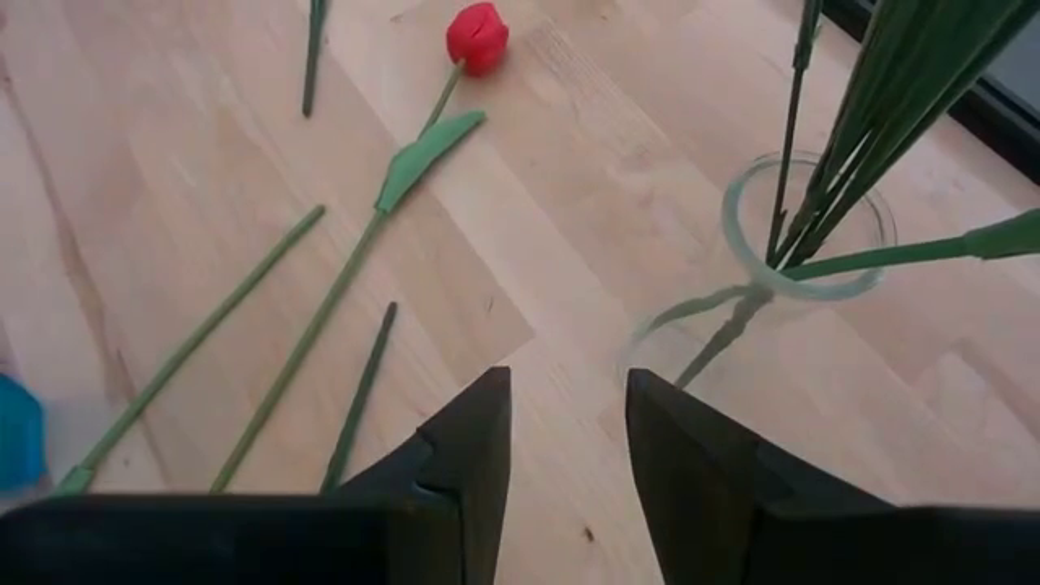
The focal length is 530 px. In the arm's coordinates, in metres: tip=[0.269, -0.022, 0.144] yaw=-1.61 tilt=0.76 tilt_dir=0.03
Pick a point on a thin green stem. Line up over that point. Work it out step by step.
Thin green stem: at (85, 470)
Where the gripper would land: (562, 459)
Gap right in the image ~ -0.229 m
Gap up in the image ~ -0.007 m
Image right, in the arm's axes = (cos(yaw), sin(yaw)) = (cos(-1.61), sin(-1.61)) = (-0.039, -0.999)
Image up, in the arm's axes = (-sin(yaw), cos(yaw)) = (0.999, -0.039)
Move = gap right * image right + gap up * image up = -0.229 * (-0.039, -0.999) + (-0.007) * (0.999, -0.039) = (0.002, 0.229) m
Goal = tip + move = (0.269, -0.022) + (0.002, 0.229) = (0.271, 0.207) m
Length of the move = sqrt(0.002**2 + 0.229**2) = 0.229 m
Lined up already (within 0.02 m)? 0.229 >= 0.02, so no
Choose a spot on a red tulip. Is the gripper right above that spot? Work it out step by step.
Red tulip: at (478, 31)
Where the gripper would land: (562, 459)
Gap right in the image ~ -0.045 m
Gap up in the image ~ 0.248 m
Image right, in the arm's axes = (cos(yaw), sin(yaw)) = (cos(-1.61), sin(-1.61)) = (-0.039, -0.999)
Image up, in the arm's axes = (-sin(yaw), cos(yaw)) = (0.999, -0.039)
Move = gap right * image right + gap up * image up = -0.045 * (-0.039, -0.999) + 0.248 * (0.999, -0.039) = (0.250, 0.035) m
Goal = tip + move = (0.269, -0.022) + (0.250, 0.035) = (0.519, 0.013) m
Length of the move = sqrt(0.250**2 + 0.035**2) = 0.252 m
Lined up (within 0.02 m)? 0.252 >= 0.02, so no
